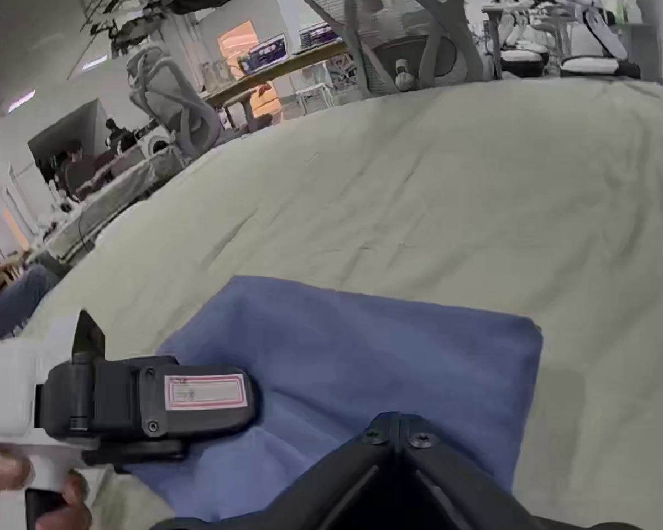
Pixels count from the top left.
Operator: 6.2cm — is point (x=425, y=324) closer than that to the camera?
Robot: No.
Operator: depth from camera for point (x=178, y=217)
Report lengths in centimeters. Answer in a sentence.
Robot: From where the picture was taken, point (x=178, y=217) is about 63cm away.
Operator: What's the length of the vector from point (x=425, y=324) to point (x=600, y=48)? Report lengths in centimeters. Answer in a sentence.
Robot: In the real scene, point (x=425, y=324) and point (x=600, y=48) are separated by 330cm, point to point.
